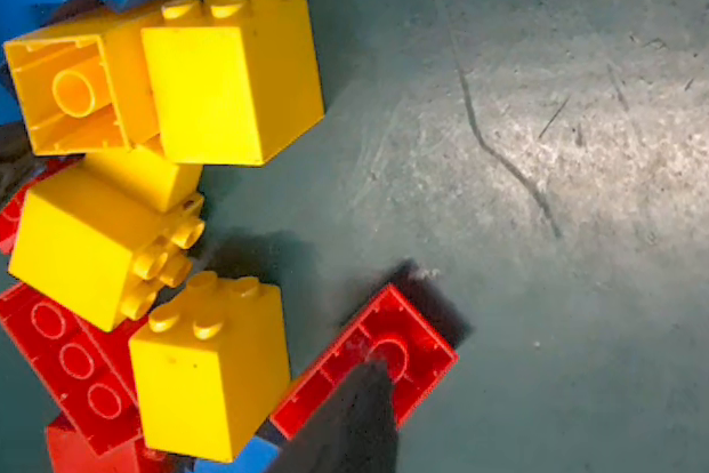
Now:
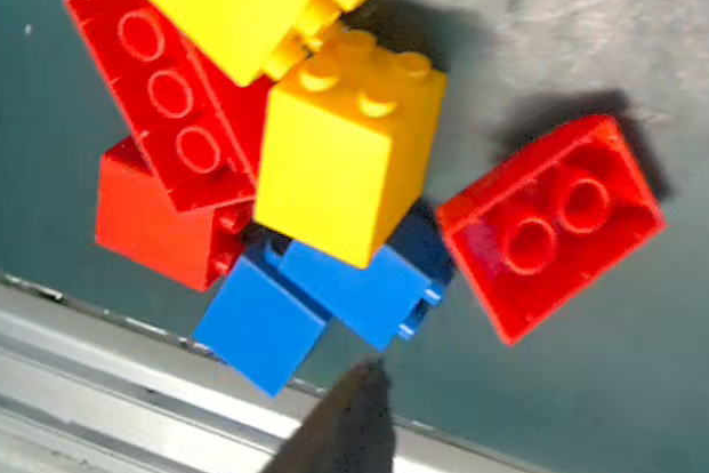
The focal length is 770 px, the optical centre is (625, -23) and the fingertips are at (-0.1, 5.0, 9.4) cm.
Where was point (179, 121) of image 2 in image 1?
[87, 381]
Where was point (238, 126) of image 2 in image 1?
[124, 374]
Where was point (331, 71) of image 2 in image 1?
[176, 311]
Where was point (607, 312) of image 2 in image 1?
[452, 444]
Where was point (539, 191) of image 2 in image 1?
[353, 359]
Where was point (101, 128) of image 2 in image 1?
[44, 406]
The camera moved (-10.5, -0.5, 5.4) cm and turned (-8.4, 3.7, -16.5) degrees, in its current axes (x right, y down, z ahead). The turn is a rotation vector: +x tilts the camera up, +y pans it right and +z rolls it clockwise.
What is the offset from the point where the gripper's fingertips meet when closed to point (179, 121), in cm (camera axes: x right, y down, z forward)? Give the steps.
Same point in image 1: (87, 381)
Lens distortion: small
Without the rotation = (87, 381) rotated by (8.4, -3.7, 16.5) degrees = (-39, 93)
Disparity in x = -39 - 179 = -218 px
Pixels from centre = -39 - 625 = -664 px
Depth = (focal length * move right - pixels from centre * move ahead) / disparity = (770 * (-10.5) - (-664) * 5.4) / (-218) = (-8085 - (-3585.6)) / (-218) = -4499.4 / (-218) = 20.6 cm
Right of the camera: about -12.0 cm
Down from the camera: about 3.6 cm
From the fingertips = (right, down, depth) - fingertips = (-12.0, 3.6, 20.6) - (-0.1, 5.0, 9.4) = (-11.9, -1.4, 11.2) cm
Would the fingertips close on that exact spot? no
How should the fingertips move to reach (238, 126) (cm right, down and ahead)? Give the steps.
Same point in image 1: (124, 374)
Lens distortion: small
Without the rotation = (124, 374) rotated by (8.4, -3.7, 16.5) degrees = (0, 96)
Disparity in x = 0 - 238 = -238 px
Pixels from centre = 0 - 625 = -625 px
Depth = (focal length * move right - pixels from centre * move ahead) / disparity = (770 * (-10.5) - (-625) * 5.4) / (-238) = (-8085 - (-3375)) / (-238) = -4710 / (-238) = 19.8 cm
Right of the camera: about -10.0 cm
Down from the camera: about 3.6 cm
From the fingertips = (right, down, depth) - fingertips = (-10.0, 3.6, 19.8) - (-0.1, 5.0, 9.4) = (-9.9, -1.4, 10.4) cm
Would the fingertips close on that exact spot? no
